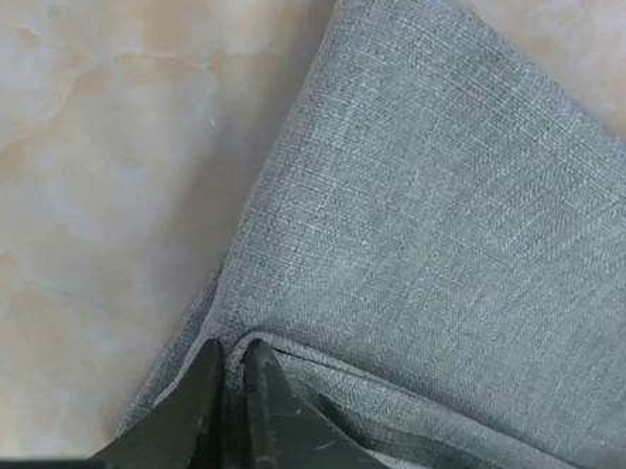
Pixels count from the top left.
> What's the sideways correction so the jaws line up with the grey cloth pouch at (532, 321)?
Right 9.4 cm.
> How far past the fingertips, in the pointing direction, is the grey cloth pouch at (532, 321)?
3.3 cm.
